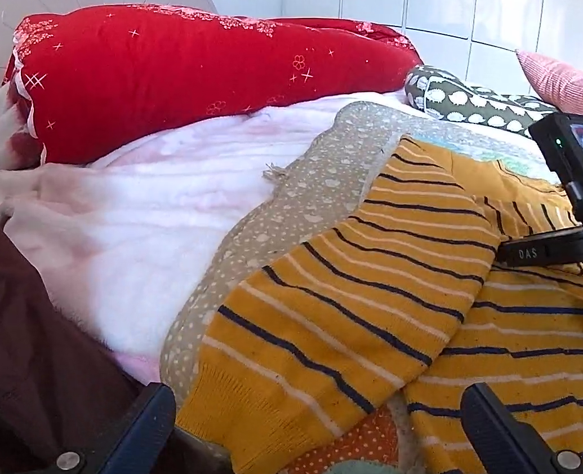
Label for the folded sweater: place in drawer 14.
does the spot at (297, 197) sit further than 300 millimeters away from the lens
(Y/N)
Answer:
Y
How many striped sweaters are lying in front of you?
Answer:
There is one striped sweater.
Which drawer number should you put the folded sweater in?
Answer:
The folded sweater should go in drawer 14.
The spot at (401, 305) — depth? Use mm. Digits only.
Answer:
207
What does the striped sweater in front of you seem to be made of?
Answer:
It seems to be made of knitted fabric.
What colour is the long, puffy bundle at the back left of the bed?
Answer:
Red with white patterns
